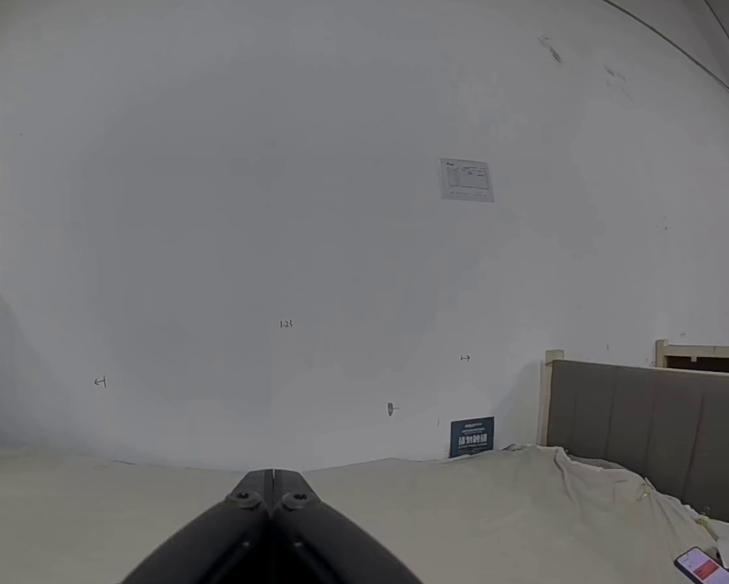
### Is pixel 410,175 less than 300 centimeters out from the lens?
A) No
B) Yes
B) Yes

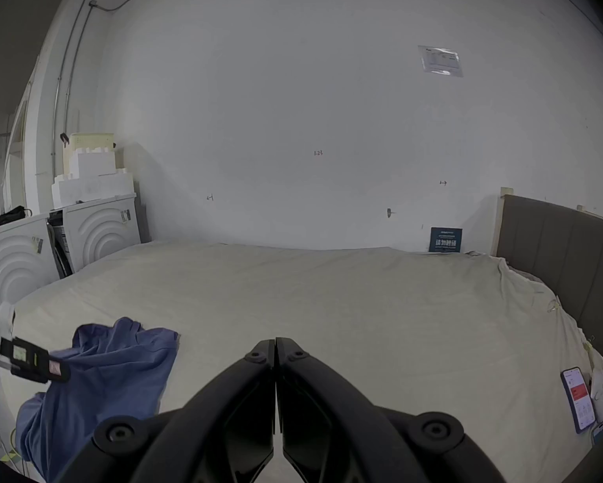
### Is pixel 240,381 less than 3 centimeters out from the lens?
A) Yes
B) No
B) No

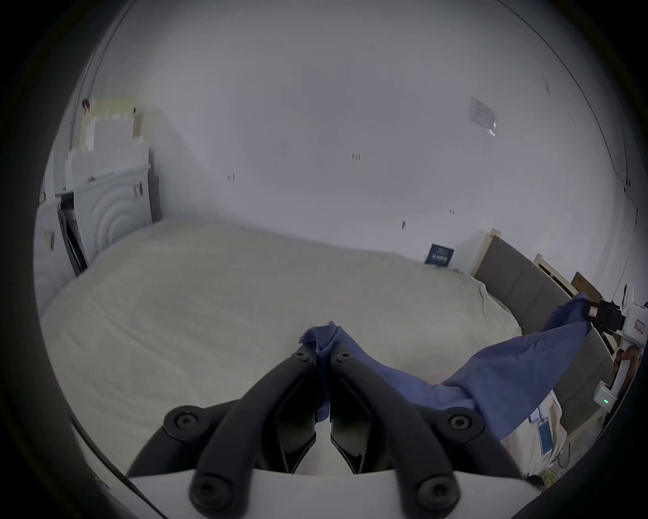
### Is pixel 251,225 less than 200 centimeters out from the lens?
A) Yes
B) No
A) Yes

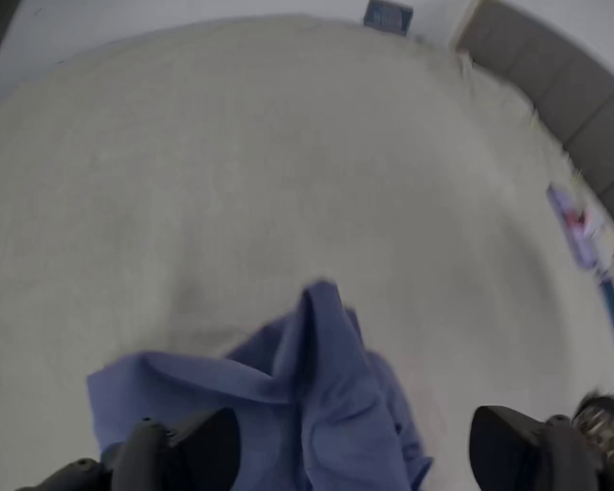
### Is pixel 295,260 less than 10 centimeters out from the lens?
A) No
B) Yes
A) No

